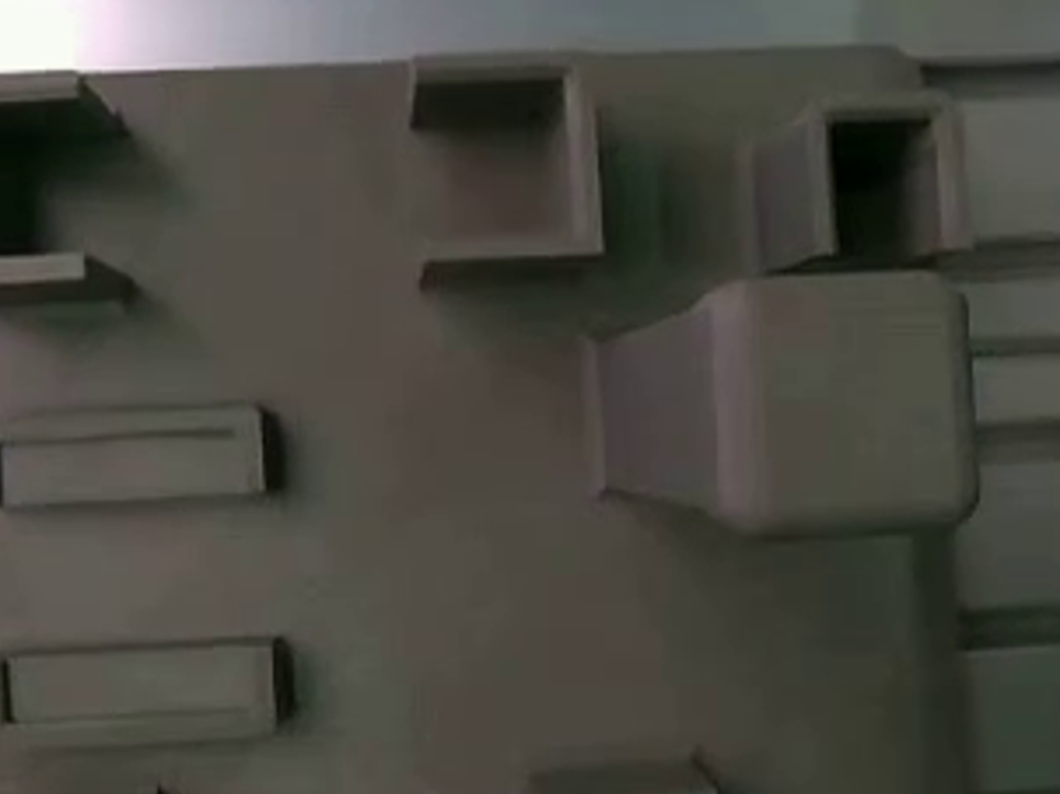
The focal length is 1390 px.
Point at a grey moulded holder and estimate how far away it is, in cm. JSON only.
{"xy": [502, 166], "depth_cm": 28.7}
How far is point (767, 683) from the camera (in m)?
0.289
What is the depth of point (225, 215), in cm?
28.7
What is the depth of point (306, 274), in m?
0.287
